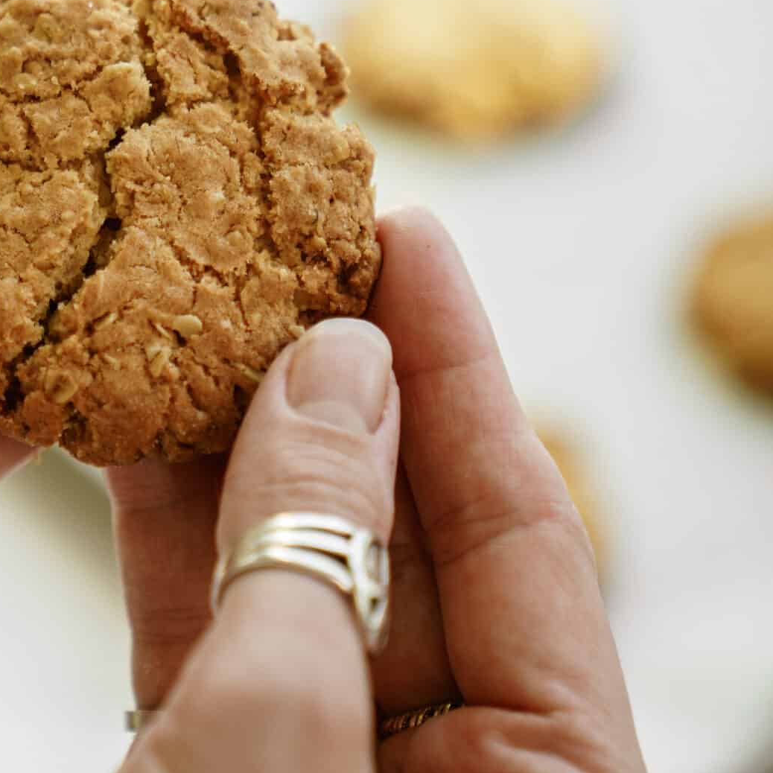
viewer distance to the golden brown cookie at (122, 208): 318 mm
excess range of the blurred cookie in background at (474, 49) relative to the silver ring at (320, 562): 218 mm
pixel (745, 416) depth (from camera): 435 mm
